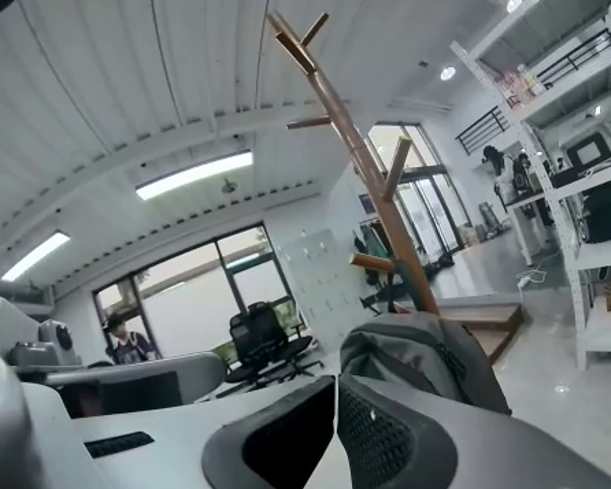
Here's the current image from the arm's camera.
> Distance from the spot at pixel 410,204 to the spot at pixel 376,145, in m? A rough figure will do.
1.9m.
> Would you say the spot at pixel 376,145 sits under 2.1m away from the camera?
Nope.
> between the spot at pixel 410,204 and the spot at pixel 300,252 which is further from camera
The spot at pixel 410,204.
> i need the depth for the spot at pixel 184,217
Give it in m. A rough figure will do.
3.3m.
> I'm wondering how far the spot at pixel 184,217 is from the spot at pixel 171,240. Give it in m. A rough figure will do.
0.5m.
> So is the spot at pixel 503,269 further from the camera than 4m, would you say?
Nope.
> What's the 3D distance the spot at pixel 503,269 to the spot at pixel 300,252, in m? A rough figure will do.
2.9m.
